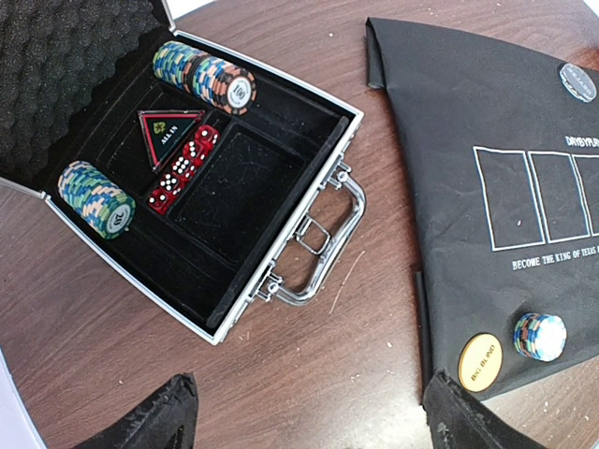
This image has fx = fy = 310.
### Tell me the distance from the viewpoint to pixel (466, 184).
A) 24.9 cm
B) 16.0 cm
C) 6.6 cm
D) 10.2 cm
A) 24.9 cm

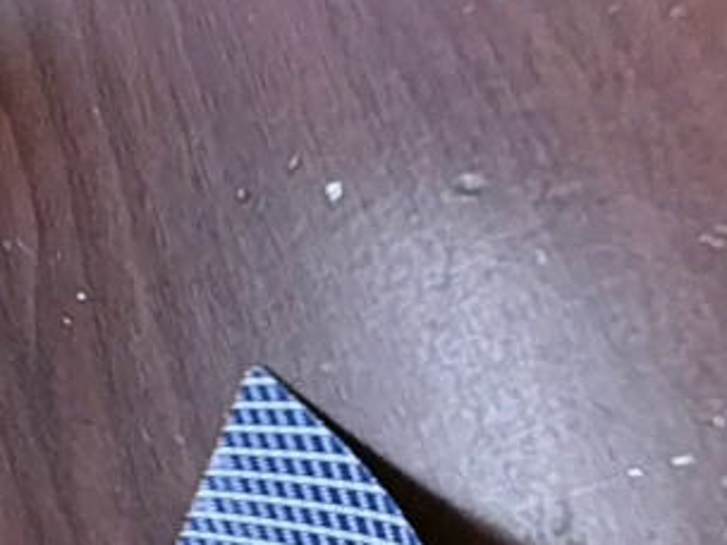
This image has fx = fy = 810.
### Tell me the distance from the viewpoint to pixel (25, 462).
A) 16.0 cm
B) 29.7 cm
A) 16.0 cm

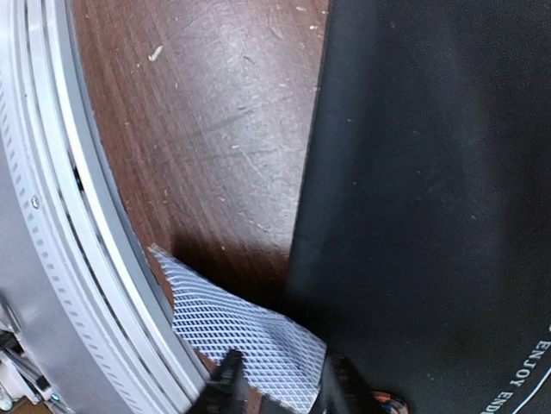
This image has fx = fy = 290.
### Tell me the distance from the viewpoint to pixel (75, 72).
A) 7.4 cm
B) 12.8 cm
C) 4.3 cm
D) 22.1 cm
B) 12.8 cm

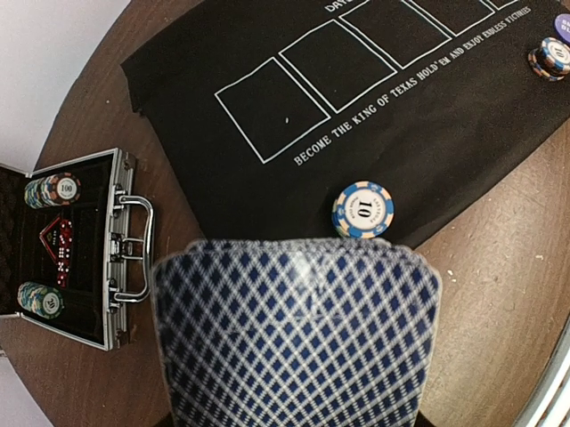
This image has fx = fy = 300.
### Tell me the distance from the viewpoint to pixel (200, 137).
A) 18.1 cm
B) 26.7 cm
B) 26.7 cm

